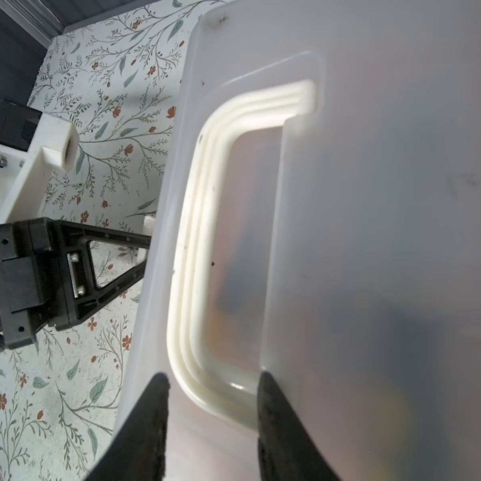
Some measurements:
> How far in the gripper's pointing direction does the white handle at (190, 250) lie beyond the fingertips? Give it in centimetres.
The white handle at (190, 250) is 5 cm ahead.
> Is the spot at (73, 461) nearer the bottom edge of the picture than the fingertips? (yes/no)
Yes.
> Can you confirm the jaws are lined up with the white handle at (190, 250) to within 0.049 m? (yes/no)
yes
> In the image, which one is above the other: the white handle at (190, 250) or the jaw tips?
The white handle at (190, 250) appears above the jaw tips in the image.
